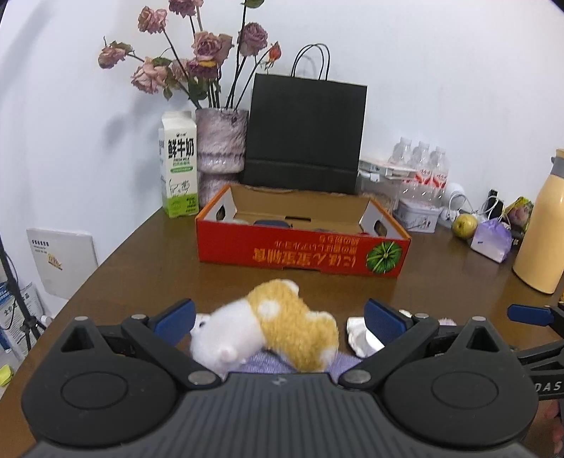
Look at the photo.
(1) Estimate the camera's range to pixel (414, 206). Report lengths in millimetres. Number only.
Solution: 605
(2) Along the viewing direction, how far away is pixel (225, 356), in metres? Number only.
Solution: 0.193
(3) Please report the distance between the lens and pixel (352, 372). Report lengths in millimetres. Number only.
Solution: 60
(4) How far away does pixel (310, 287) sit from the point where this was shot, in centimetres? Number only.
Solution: 36.4
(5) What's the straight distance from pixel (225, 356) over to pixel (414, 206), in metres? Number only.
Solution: 0.583
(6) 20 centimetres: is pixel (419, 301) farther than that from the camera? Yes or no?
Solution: Yes.
